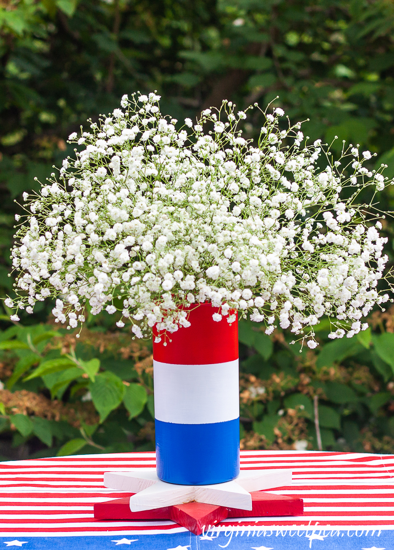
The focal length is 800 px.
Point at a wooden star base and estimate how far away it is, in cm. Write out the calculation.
Pixel: (201, 510)
Edges: (96, 513), (302, 507)
Apparent span = √((302 − 96)² + (513 − 507)²) = 206 px
True span ≈ 23.2 cm
Depth = focal length × true span / apparent span = 800 × 23.2 / 206 = 90.1 cm
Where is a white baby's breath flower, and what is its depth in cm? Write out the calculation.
Pixel: (202, 227)
Edges: (26, 219), (384, 238)
Apparent span = √((384 − 26)² + (238 − 219)²) = 359 px
True span ≈ 38.5 cm
Depth = focal length × true span / apparent span = 800 × 38.5 / 359 = 85.8 cm
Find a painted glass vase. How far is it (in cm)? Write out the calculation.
Pixel: (197, 401)
Edges: (194, 483), (202, 303)
Apparent span = √((202 − 194)² + (483 − 303)²) = 180 px
True span ≈ 19.8 cm
Depth = focal length × true span / apparent span = 800 × 19.8 / 180 = 88.0 cm
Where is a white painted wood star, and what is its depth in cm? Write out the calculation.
Pixel: (190, 493)
Edges: (105, 486), (290, 483)
Apparent span = √((290 − 105)² + (486 − 483)²) = 185 px
True span ≈ 20.5 cm
Depth = focal length × true span / apparent span = 800 × 20.5 / 185 = 88.6 cm
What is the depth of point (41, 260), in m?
0.87
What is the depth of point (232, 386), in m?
0.90
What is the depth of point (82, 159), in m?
0.87
